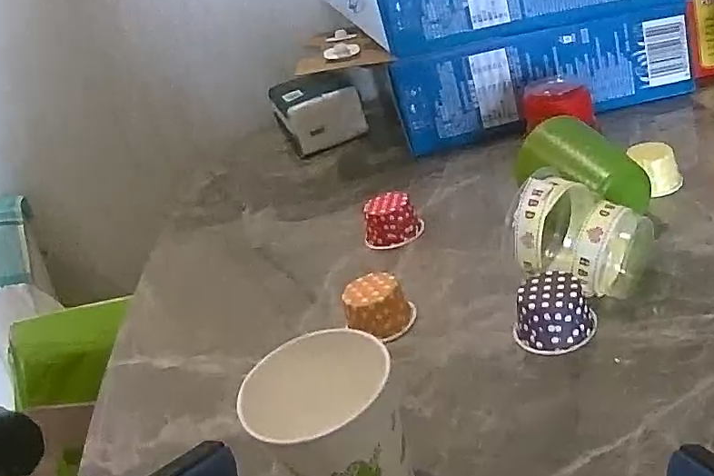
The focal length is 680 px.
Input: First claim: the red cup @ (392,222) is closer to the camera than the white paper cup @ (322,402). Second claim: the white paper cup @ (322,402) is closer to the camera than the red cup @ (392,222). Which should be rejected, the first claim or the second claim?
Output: the first claim
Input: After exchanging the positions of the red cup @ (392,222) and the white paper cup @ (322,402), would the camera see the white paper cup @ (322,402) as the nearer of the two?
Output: no
